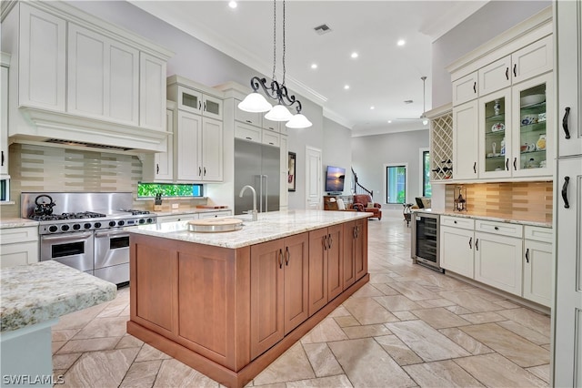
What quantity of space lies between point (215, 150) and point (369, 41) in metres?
3.28

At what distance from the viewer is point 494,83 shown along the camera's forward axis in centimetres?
340

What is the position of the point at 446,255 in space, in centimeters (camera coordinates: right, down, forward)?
(214, 84, 397)

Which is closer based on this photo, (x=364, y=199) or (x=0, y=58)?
(x=0, y=58)

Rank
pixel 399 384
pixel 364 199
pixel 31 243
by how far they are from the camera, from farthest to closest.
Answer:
1. pixel 364 199
2. pixel 31 243
3. pixel 399 384

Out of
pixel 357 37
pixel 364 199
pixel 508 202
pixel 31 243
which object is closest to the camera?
pixel 31 243

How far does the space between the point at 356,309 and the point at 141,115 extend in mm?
3357

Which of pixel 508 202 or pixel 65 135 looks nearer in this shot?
pixel 65 135

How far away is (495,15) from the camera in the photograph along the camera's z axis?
12.6 feet

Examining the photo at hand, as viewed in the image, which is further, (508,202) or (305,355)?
(508,202)

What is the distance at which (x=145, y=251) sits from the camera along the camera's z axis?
2.23 meters

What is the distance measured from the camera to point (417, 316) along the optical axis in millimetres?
2770

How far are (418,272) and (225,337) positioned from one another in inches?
132

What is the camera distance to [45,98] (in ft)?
9.24

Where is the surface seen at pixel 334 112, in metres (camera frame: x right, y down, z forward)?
(1.43, -2.70, 9.60)

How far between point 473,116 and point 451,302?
2335 mm

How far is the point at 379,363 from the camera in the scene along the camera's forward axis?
2.02m

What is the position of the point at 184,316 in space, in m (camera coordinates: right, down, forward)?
(-0.74, 0.85, 2.00)

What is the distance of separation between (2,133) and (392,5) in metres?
4.86

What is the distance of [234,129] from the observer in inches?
184

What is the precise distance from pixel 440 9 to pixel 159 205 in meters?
4.93

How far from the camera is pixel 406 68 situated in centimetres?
620

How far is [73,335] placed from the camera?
7.80 feet
